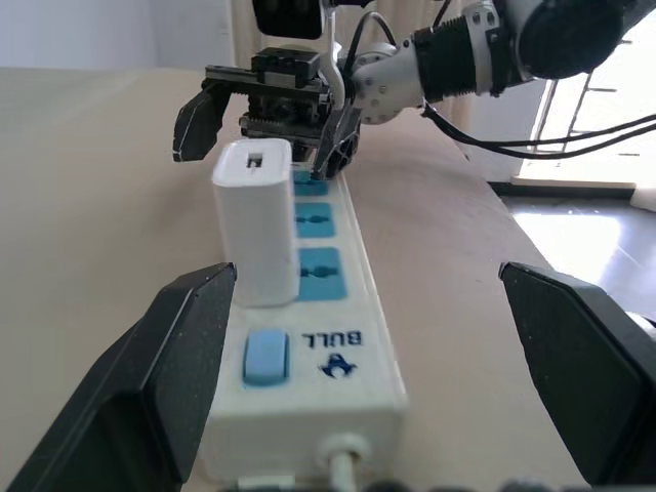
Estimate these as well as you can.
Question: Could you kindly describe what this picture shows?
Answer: A robotic arm is positioned above a white power strip with a charger on it, viewed from between the dark fingers of another gripper.

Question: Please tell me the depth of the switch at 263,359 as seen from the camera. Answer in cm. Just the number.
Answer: 11.7

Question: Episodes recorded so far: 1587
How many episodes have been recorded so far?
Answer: 1587 episodes

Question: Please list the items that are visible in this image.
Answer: A white power strip, a white charger, a robotic arm with a gripper, black cables, a table and two dark gripper fingers are visible.

